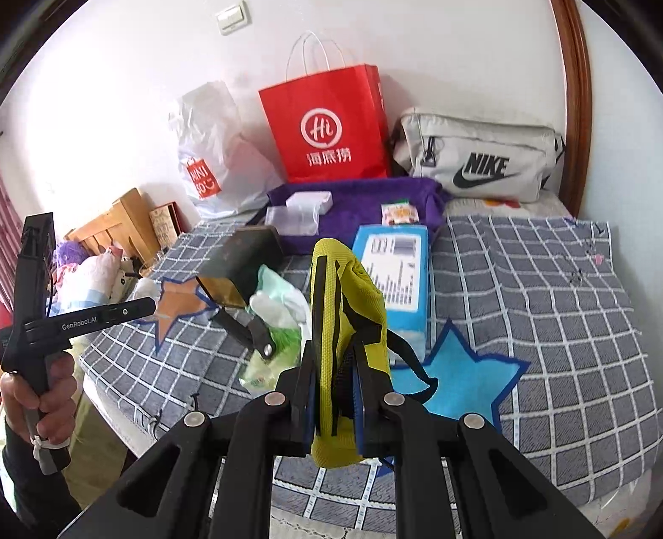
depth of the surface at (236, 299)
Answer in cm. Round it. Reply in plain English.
From the lens, the surface at (236, 299) is about 34 centimeters away.
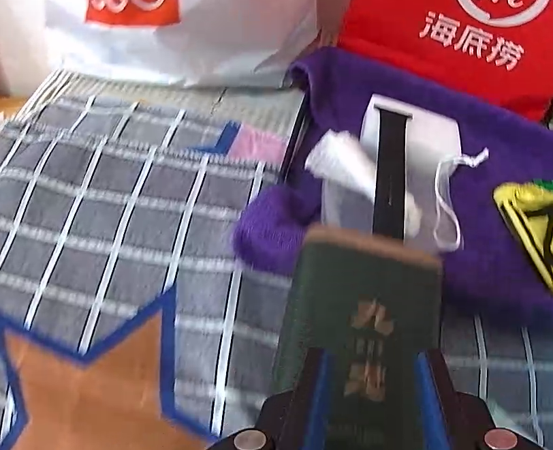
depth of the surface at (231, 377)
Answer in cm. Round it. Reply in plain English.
From the lens, the surface at (231, 377) is about 23 centimeters away.
